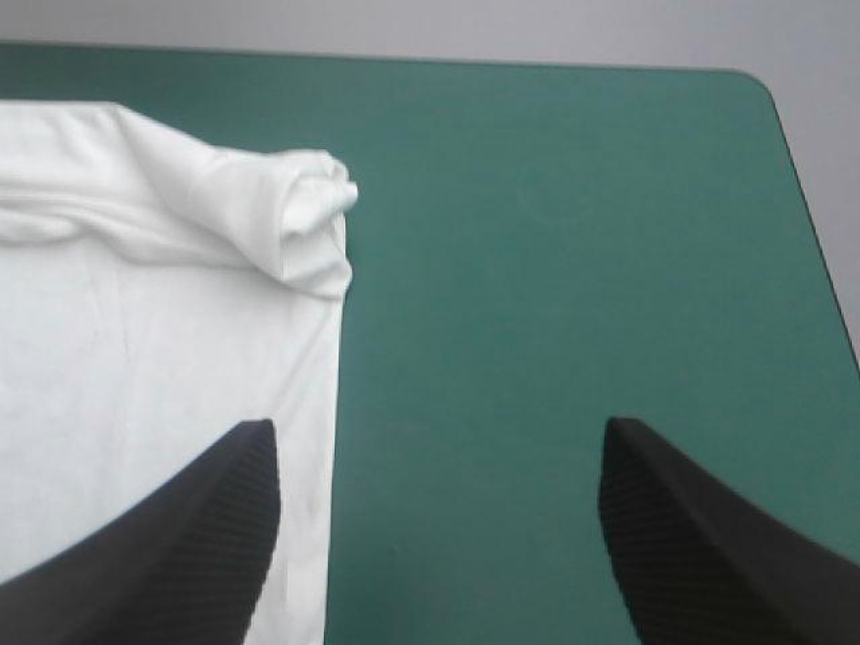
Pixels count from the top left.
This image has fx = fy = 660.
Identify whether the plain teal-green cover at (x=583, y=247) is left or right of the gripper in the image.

Right.

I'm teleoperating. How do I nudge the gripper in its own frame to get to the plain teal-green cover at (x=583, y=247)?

Right by 4.5 in, down by 2.9 in and forward by 14.9 in.

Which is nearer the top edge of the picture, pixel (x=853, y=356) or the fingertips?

Pixel (x=853, y=356).

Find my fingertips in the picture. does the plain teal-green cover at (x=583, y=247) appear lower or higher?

Higher.

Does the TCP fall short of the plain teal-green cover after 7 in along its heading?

Yes.

